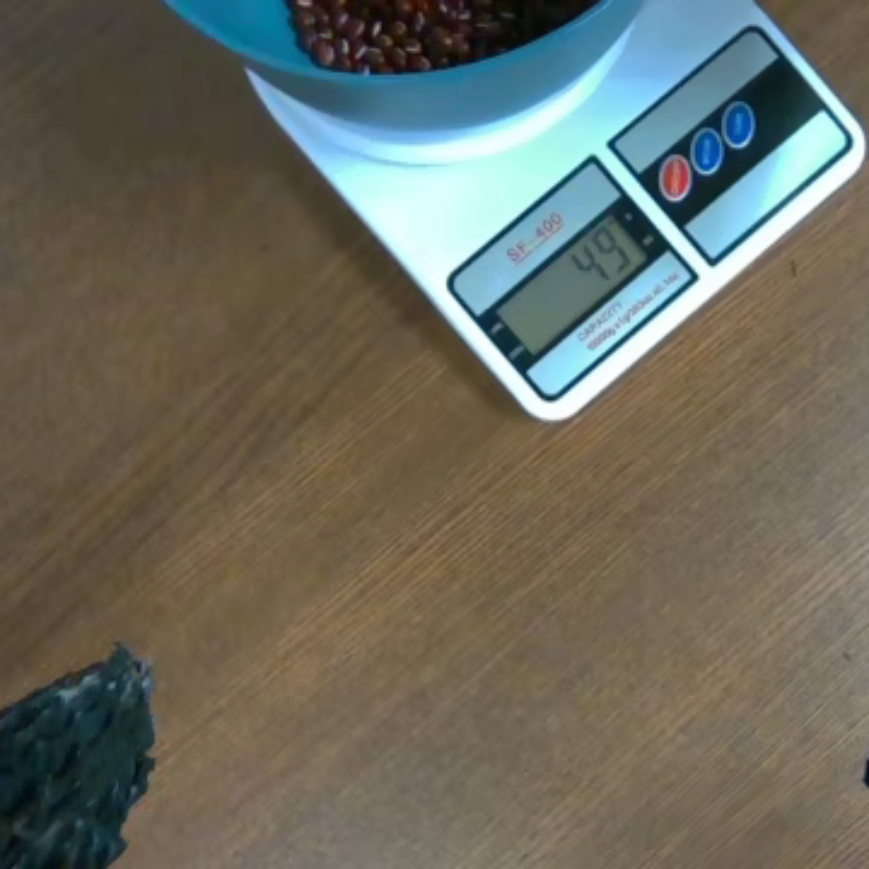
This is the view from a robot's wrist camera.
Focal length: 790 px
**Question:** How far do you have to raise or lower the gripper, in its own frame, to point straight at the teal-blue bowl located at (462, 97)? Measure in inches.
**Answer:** up 2.4 inches

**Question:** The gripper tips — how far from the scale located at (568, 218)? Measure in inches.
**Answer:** 8.0 inches

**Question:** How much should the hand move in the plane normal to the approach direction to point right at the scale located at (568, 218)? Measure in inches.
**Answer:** right 0.6 inches / up 0.8 inches

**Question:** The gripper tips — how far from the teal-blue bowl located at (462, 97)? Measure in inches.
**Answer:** 6.6 inches

